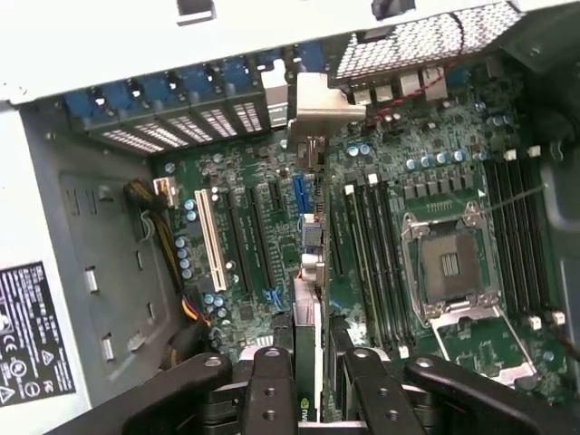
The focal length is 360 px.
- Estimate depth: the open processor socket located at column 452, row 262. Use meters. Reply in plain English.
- 0.310 meters, roughly.
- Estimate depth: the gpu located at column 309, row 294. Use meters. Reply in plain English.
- 0.148 meters, roughly.
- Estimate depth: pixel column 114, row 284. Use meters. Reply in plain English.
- 0.214 meters, roughly.
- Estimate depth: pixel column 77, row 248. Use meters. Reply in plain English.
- 0.184 meters, roughly.
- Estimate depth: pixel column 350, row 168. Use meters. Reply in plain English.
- 0.306 meters, roughly.
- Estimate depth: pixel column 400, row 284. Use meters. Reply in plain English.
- 0.308 meters, roughly.
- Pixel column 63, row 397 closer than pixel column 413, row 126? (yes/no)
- Yes
